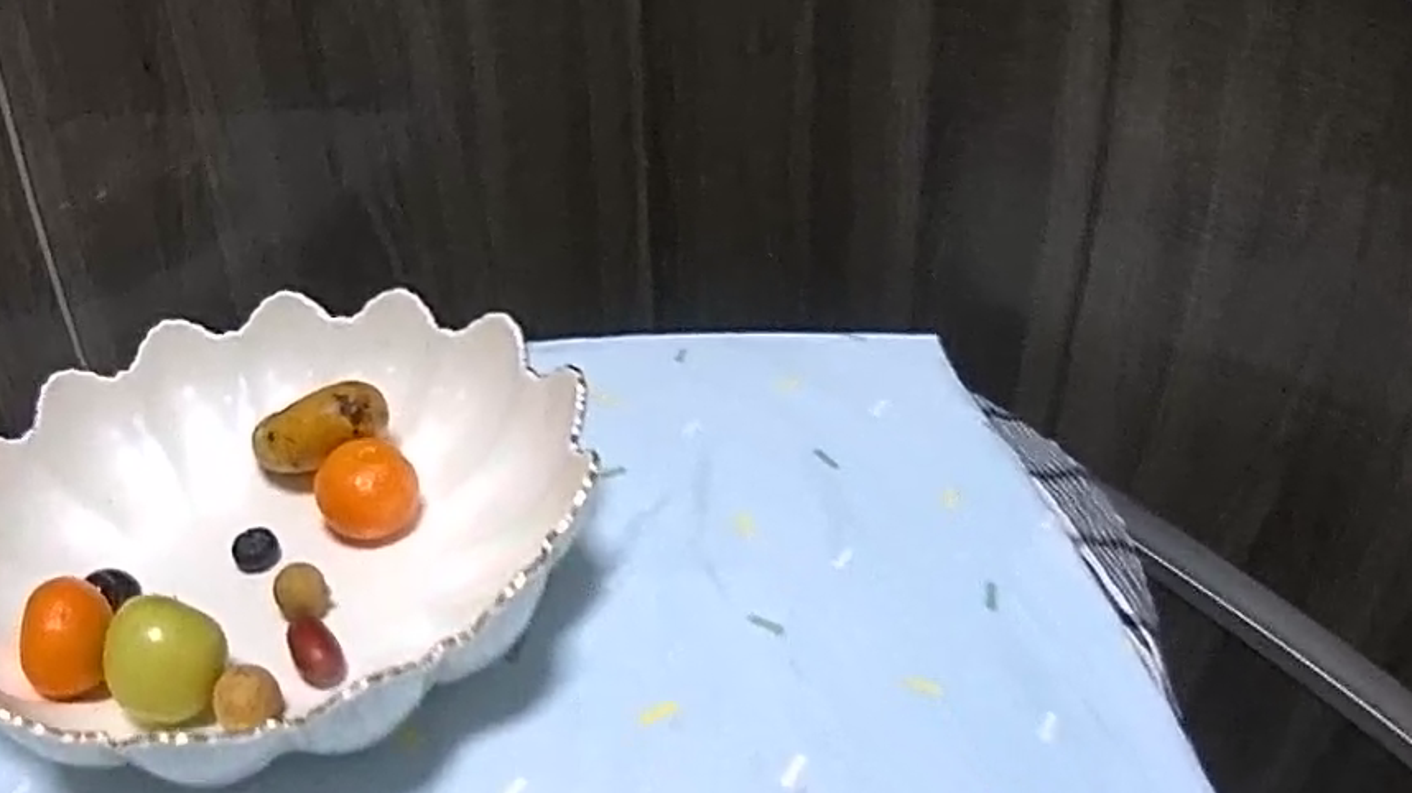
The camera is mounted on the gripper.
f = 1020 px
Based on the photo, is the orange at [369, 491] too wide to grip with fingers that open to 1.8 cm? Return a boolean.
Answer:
true
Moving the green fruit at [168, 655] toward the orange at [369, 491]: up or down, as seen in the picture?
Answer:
up
